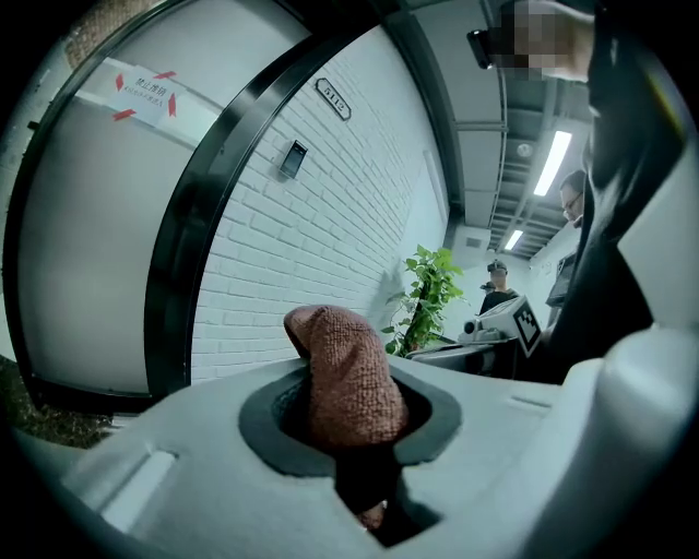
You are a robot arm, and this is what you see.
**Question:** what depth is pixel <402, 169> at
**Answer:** 1.24 m.

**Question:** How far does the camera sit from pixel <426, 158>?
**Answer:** 1.60 m.

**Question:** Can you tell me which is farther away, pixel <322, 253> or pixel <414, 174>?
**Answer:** Pixel <414, 174>.

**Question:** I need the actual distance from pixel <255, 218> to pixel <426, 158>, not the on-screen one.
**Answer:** 2.04 m.

